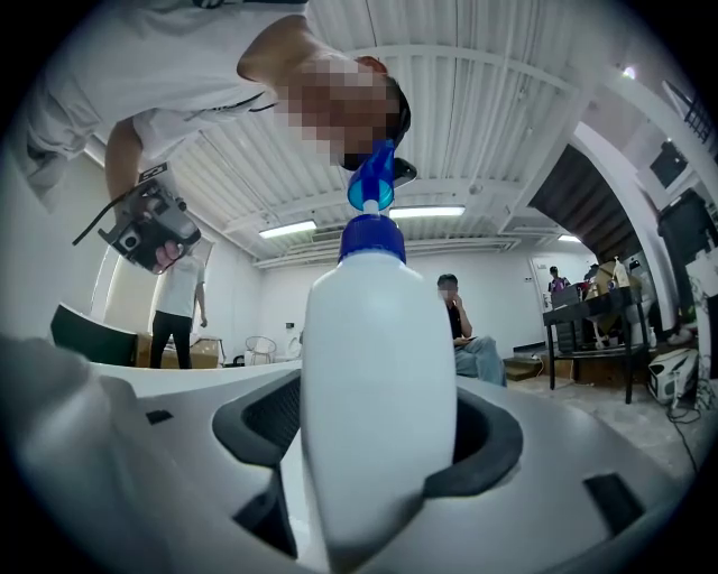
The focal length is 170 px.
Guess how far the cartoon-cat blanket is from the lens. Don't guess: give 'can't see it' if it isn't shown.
can't see it
